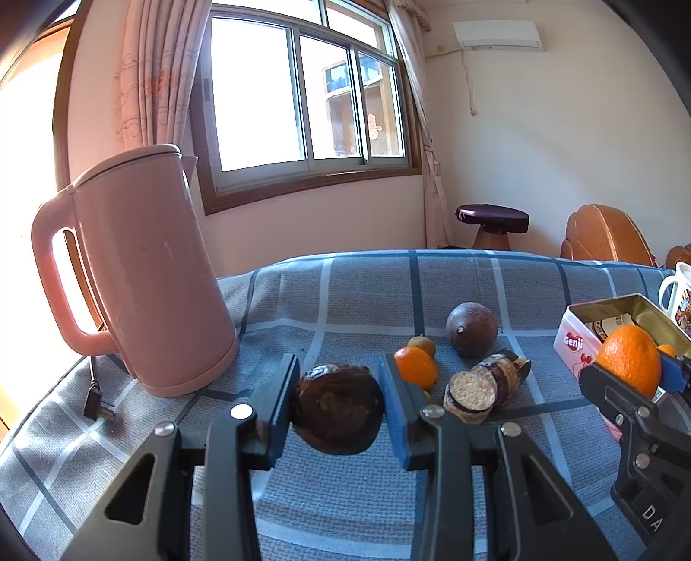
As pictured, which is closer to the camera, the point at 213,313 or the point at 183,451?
the point at 183,451

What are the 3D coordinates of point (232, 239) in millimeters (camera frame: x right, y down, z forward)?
(-425, -227, 997)

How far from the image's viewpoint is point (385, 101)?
5.509ft

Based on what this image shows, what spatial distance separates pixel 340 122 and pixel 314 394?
1.717 metres

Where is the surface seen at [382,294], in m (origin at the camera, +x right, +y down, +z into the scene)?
(0.050, -0.001, 0.290)

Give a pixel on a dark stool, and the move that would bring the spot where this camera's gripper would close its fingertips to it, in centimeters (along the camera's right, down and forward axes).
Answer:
[492, 222], offset (110.1, -55.1, 147.4)

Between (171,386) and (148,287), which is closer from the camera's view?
(148,287)

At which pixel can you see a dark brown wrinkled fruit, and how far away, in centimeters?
[339,408], 9.2 centimeters

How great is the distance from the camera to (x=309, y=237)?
1313mm

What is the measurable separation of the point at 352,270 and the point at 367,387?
0.730 feet

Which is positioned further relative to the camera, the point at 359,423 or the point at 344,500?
the point at 344,500

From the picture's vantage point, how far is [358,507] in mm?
120

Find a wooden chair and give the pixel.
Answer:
(604, 235)

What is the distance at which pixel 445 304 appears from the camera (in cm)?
27.2

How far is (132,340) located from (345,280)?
0.780ft

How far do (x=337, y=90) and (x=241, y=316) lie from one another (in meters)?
1.649

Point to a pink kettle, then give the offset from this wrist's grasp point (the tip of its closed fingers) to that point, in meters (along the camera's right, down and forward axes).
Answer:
(142, 276), offset (-0.163, -0.051, 0.047)

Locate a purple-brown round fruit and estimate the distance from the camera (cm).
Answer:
(471, 329), 20.8 cm

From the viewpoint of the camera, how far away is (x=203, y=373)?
0.227m

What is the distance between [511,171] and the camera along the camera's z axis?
176.0 cm

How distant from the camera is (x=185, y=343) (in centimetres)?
21.4

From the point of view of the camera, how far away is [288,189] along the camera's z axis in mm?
1140
